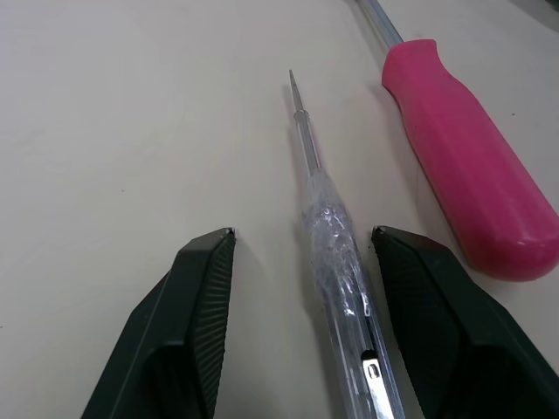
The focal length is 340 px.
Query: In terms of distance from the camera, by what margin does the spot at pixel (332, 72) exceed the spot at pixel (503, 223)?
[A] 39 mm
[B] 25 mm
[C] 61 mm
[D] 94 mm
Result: C
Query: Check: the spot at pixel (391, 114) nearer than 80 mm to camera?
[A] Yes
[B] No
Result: B
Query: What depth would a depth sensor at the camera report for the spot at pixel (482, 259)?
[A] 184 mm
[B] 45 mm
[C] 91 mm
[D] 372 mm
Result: C
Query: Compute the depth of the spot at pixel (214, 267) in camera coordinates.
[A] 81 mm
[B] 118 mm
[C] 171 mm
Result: A
